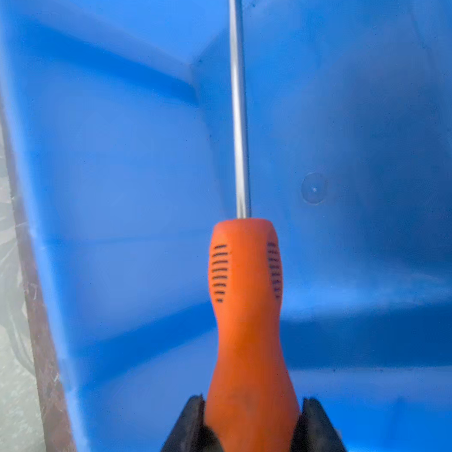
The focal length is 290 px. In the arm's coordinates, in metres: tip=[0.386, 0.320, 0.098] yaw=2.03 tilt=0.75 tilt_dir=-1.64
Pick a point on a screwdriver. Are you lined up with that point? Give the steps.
Screwdriver: at (250, 412)
Where the gripper would land if lowered vertically: (338, 331)
Gap right in the picture ≈ 0.013 m (measured parallel to the ground, though from here the point appears left of the landing spot)
Gap up in the picture ≈ 0.013 m (measured parallel to the ground, though from here the point appears below the landing spot)
Picture right, in the arm's axes = (cos(yaw), sin(yaw)) = (cos(2.03), sin(2.03)) = (-0.443, 0.896)
Picture up, in the arm's axes = (-sin(yaw), cos(yaw)) = (-0.896, -0.443)
Move = gap right * picture right + gap up * picture up = 0.013 * (-0.443, 0.896) + 0.013 * (-0.896, -0.443) = (-0.017, 0.006) m
New position = tip + move = (0.386, 0.320) + (-0.017, 0.006) = (0.369, 0.326) m
Length of the move = sqrt((-0.017)^2 + 0.006^2) = 0.018 m
Lined up (within 0.02 m)? 0.018 < 0.02, so yes
